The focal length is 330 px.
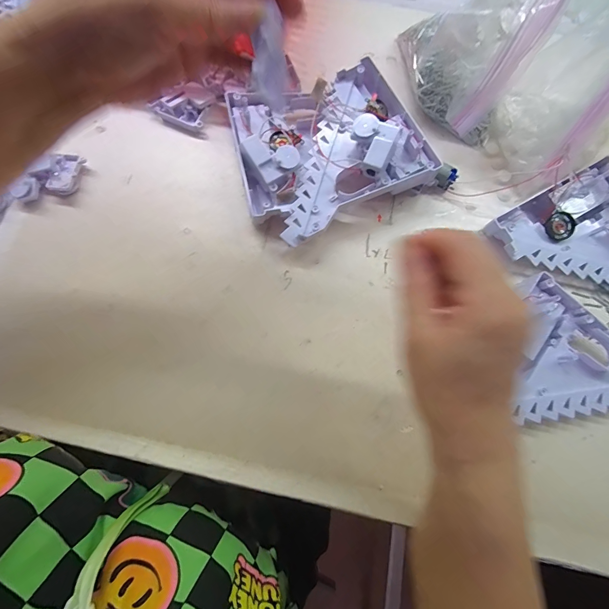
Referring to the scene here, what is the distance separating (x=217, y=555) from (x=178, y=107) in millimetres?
406

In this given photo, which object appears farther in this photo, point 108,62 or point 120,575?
point 120,575

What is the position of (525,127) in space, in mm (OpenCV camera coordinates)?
(218, -175, 329)

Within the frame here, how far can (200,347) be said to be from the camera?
0.993ft

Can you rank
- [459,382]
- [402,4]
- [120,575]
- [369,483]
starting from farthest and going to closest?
1. [402,4]
2. [369,483]
3. [120,575]
4. [459,382]

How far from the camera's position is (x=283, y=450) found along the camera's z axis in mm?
284

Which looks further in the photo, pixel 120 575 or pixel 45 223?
pixel 45 223

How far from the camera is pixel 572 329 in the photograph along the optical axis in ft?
0.969

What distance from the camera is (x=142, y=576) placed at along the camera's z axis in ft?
0.698

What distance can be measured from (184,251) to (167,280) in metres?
0.033

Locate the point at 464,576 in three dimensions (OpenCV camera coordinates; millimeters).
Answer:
(96, 164, 200)

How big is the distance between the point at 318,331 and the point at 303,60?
1.021 feet

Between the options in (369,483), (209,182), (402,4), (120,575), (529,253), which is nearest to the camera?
(120,575)

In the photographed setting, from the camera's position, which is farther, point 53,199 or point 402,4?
point 402,4

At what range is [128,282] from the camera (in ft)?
1.044

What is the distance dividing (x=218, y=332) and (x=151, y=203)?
151mm

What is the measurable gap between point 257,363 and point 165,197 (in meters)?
0.192

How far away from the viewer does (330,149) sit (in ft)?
1.066

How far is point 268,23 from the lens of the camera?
18.2cm

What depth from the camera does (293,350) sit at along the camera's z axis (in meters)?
0.304

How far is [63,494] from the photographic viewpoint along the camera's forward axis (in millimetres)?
223

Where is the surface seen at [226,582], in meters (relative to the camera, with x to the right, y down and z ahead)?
(-0.055, 0.195, 0.233)

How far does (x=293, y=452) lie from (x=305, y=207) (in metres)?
0.221
